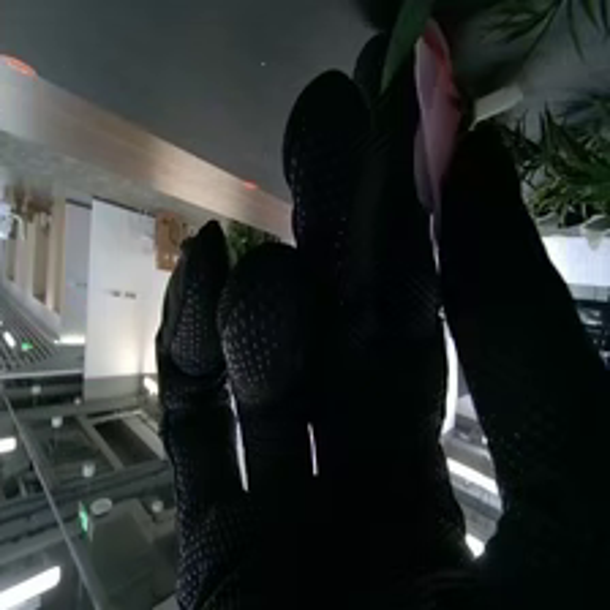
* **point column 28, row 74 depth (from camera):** 15 cm
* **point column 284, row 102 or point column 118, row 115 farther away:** Point column 118, row 115
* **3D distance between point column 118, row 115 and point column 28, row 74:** 4 cm
